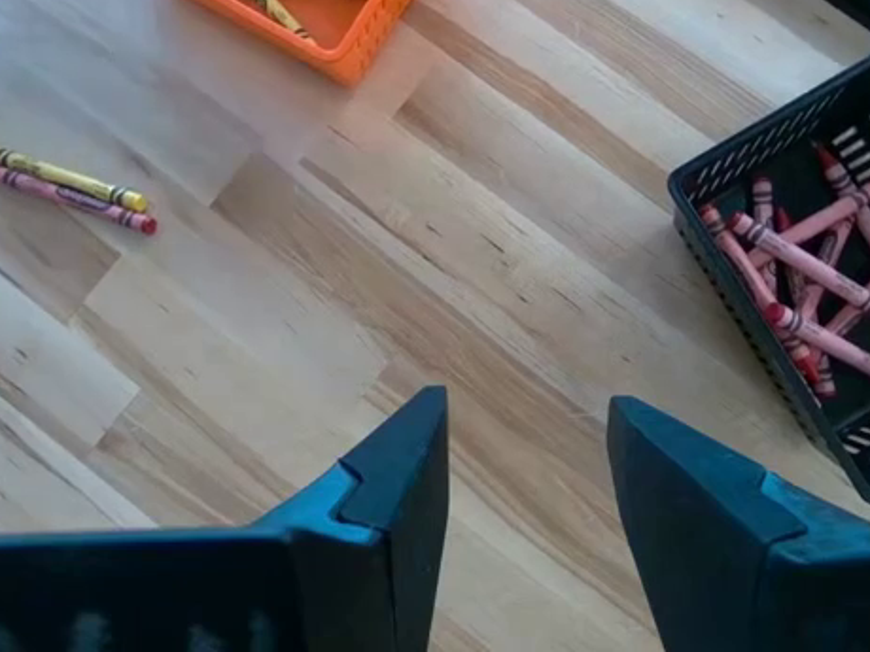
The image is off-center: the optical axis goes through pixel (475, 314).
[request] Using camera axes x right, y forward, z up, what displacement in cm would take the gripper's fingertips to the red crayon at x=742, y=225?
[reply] 10.5, 16.6, 5.8
